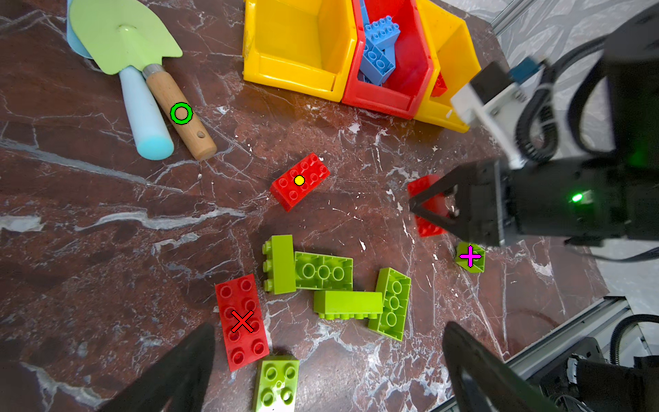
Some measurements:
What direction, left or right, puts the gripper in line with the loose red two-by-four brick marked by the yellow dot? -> left
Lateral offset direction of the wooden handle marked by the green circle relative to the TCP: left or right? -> left
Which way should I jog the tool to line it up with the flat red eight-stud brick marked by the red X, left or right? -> left
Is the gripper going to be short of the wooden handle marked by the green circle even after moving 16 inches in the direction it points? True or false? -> false
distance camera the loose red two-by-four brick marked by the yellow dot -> 10.0 inches
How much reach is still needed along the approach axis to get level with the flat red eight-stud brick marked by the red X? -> 2.8 inches
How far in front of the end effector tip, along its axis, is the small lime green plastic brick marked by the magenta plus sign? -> 7.7 inches
